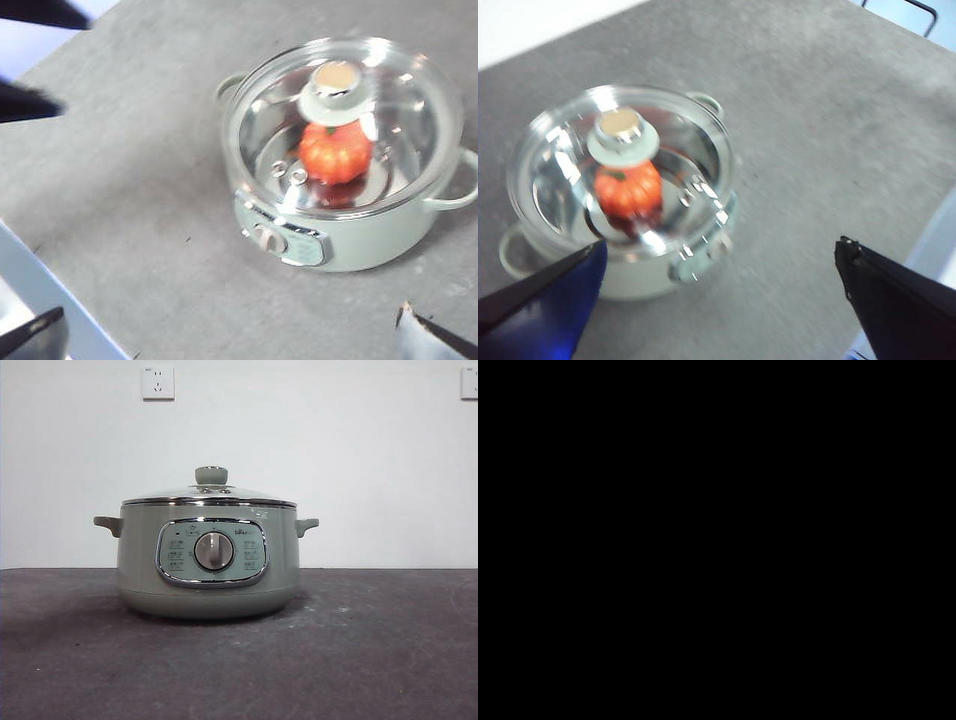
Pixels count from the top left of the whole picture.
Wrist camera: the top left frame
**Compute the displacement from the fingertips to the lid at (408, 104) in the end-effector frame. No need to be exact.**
19 centimetres to the right, then 1 centimetre up, then 40 centimetres forward

